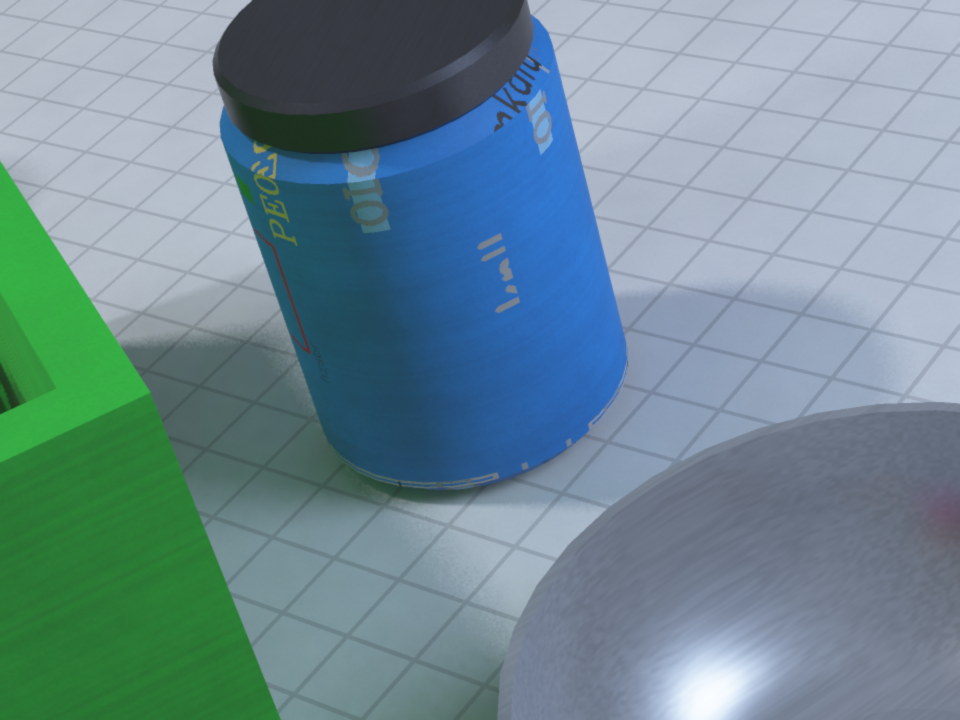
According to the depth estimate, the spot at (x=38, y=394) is 50.8 cm from the camera.
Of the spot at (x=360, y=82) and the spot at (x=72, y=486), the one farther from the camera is the spot at (x=360, y=82).
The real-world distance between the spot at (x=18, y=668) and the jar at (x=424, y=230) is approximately 19.3 cm.
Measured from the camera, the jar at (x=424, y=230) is 60.6 cm away.
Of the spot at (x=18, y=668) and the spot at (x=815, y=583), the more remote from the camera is the spot at (x=815, y=583).
